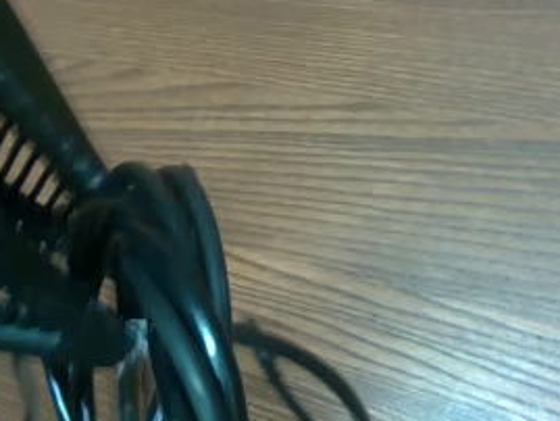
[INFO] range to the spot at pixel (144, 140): 48.2 centimetres
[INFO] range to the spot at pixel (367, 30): 47.9 centimetres
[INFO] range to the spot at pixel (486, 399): 35.8 centimetres
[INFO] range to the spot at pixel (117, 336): 15.2 centimetres
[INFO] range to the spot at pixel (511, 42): 44.8 centimetres
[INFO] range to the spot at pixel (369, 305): 39.3 centimetres
